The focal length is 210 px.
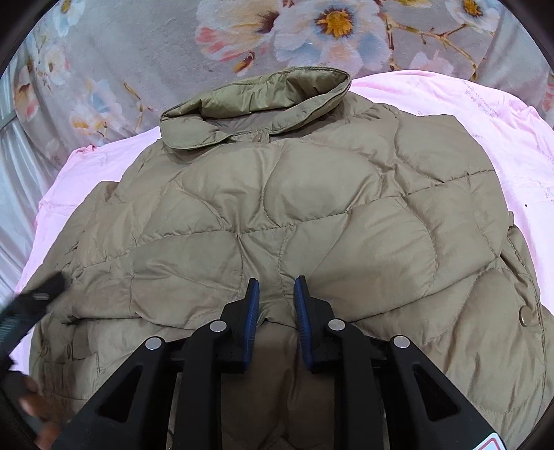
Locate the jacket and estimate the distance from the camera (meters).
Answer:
(277,215), 0.131 meters

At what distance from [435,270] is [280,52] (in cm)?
41.9

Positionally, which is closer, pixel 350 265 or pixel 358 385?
pixel 358 385

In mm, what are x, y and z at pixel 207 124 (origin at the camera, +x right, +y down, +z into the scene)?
(-87, -131, 232)

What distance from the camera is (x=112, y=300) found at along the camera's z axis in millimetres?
127

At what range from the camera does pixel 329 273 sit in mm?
108

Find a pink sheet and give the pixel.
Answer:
[485,114]

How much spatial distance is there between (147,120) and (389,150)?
54.9 centimetres

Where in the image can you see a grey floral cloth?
[145, 52]

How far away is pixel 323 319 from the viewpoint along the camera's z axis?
0.081 meters

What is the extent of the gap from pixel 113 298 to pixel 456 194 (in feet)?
0.888

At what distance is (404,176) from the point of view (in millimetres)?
136

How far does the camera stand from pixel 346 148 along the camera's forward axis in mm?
168

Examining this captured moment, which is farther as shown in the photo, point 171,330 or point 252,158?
point 252,158

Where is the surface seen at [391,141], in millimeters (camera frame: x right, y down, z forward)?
(102, -81, 162)

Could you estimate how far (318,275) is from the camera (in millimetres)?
109

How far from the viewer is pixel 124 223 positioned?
0.168 metres

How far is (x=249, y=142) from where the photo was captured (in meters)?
0.206

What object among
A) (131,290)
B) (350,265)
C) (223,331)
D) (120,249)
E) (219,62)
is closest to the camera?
(223,331)

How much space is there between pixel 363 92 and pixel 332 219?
30.6 cm
